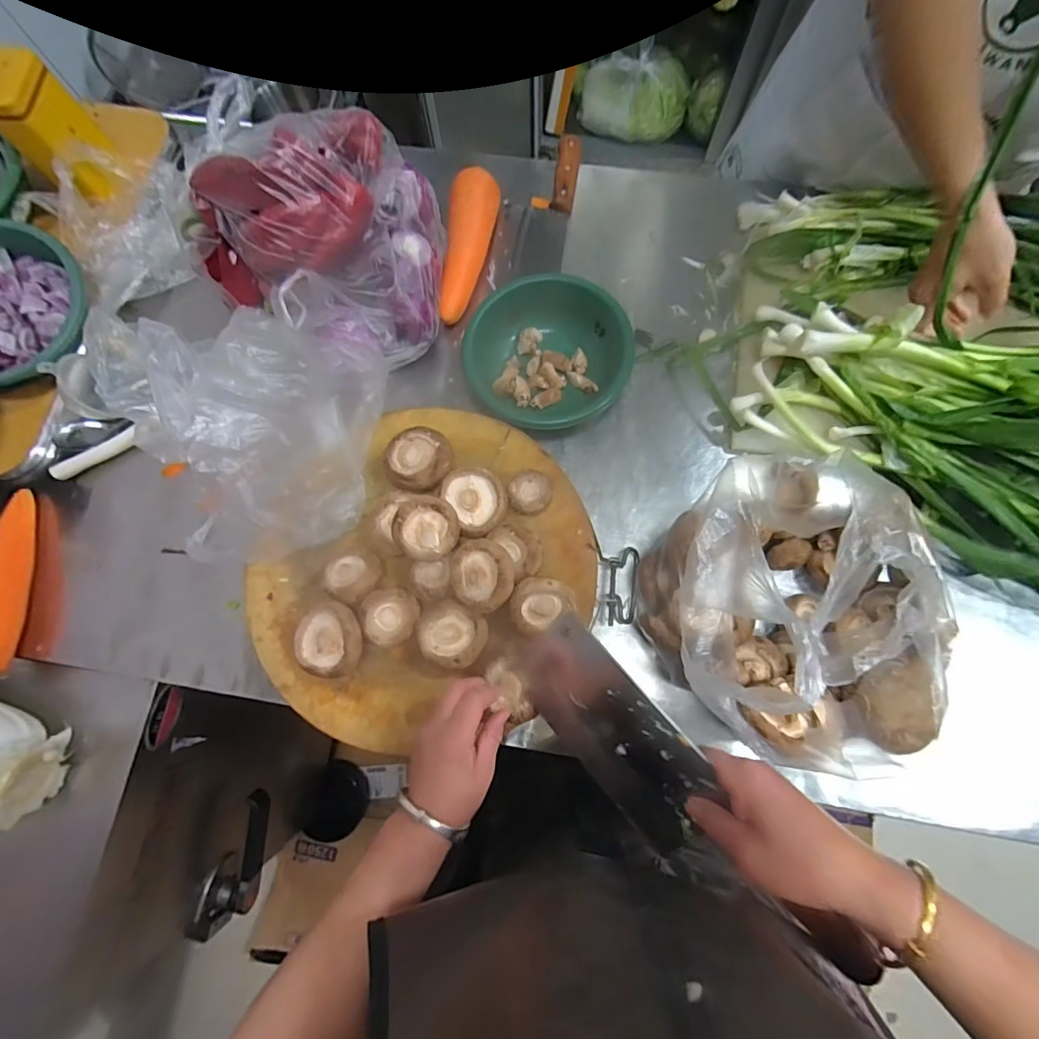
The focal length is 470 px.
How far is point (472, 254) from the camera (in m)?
0.60
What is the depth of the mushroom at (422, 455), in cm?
51.2
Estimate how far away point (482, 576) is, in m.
0.44
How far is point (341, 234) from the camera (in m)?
0.48
